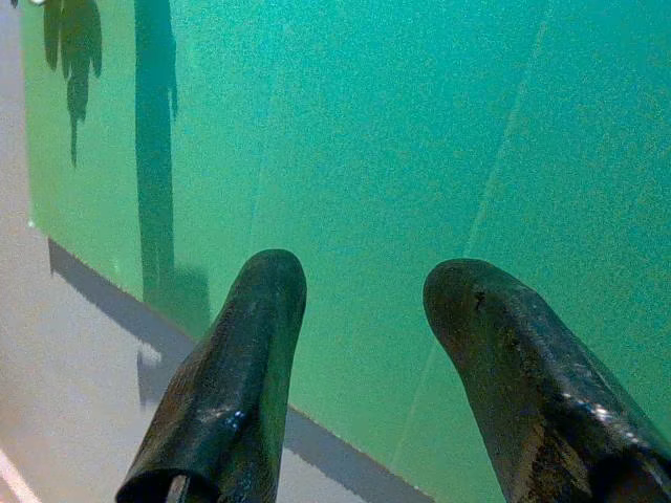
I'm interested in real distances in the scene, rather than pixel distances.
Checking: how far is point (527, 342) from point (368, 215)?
12.8 cm

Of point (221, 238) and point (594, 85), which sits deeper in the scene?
Point (221, 238)

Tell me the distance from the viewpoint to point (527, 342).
6.4 cm

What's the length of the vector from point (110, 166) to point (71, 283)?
17.1 cm

